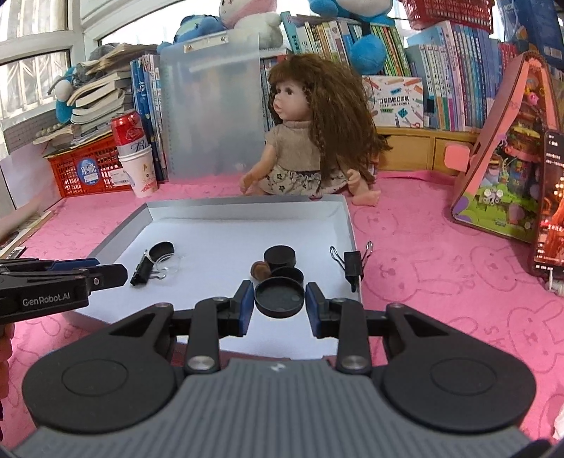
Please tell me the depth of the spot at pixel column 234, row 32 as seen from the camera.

Close to 0.410 metres.

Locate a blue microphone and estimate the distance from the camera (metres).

No blue microphone in view, so I can't say.

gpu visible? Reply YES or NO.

NO

